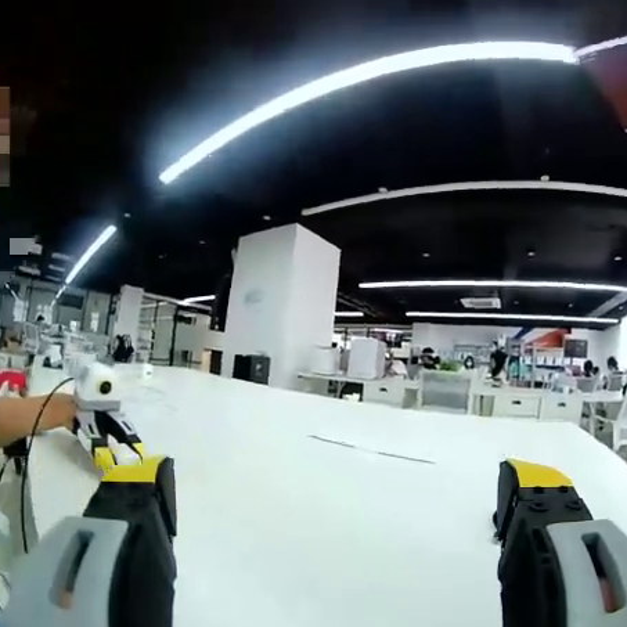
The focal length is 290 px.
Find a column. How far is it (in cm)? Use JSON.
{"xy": [284, 284], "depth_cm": 337.8}
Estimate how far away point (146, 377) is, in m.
1.126
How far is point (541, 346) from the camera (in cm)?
522.4
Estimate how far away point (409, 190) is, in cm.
270.9
